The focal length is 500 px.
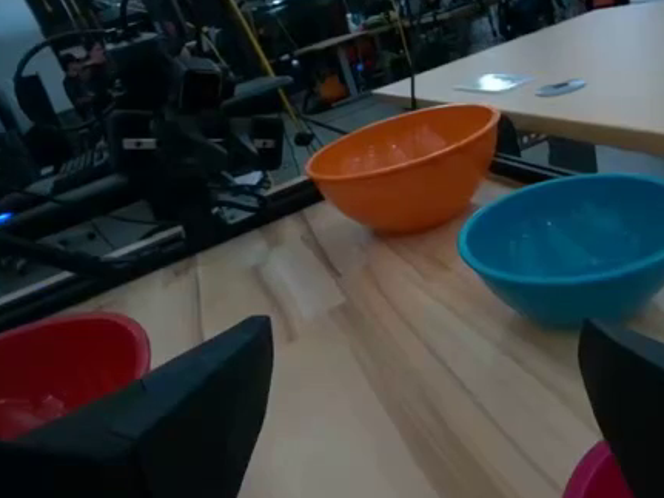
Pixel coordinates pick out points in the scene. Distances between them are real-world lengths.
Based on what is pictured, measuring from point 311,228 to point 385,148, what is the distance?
14.2cm

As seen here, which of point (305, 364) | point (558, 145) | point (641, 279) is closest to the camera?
point (641, 279)

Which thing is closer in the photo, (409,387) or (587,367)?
(587,367)

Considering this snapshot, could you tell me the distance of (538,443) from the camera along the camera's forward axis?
0.25 metres

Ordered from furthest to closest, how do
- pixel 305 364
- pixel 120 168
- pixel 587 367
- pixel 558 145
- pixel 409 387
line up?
pixel 558 145 > pixel 120 168 > pixel 305 364 > pixel 409 387 > pixel 587 367

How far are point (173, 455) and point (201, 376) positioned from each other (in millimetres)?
12

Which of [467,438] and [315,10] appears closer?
[467,438]

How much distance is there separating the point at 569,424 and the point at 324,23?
413.3cm

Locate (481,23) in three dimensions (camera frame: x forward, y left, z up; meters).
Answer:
(3.690, -1.133, 1.702)

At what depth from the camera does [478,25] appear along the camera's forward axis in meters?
3.69

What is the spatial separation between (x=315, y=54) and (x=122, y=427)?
13.857 feet

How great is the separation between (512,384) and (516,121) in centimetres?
52.1

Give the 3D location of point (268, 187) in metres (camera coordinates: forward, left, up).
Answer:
(0.819, 0.100, 0.099)

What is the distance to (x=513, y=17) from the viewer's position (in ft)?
10.70

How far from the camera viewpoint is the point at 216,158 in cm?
52.8

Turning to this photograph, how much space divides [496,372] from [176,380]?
0.27 metres

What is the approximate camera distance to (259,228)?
0.73 m

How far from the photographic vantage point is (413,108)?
3.410ft

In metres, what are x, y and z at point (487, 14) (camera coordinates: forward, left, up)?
(3.641, -1.166, 1.752)

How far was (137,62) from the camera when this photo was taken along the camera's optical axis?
0.57 meters

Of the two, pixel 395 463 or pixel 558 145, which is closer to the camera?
pixel 395 463

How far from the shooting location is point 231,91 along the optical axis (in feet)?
1.92

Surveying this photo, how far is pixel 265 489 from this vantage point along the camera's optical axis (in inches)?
11.38
